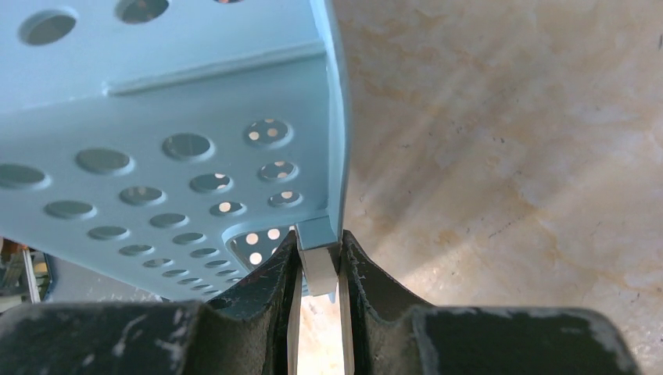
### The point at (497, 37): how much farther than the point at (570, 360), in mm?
183 mm

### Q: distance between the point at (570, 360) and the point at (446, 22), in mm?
249 mm

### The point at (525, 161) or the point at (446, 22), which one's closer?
The point at (525, 161)

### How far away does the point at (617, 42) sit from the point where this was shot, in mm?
179 mm

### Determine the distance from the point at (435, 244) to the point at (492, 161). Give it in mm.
66 mm

